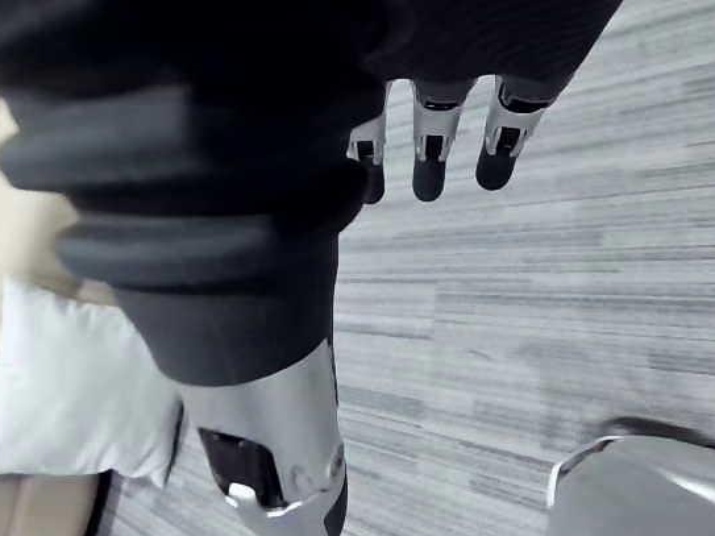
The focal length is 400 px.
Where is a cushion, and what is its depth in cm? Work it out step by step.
Position in the image: (78, 401)
Edge pixels: (62, 474), (103, 305)
Size in the image = √((103 - 62)² + (474 - 305)²) = 174 px
Physical size ≈ 36.7 cm
Distance from the camera = focal length × physical size / size in the image = 400 × 36.7 / 174 = 84.4 cm
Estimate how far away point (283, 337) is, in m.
0.062
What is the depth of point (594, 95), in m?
0.667
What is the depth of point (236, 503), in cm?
7.7
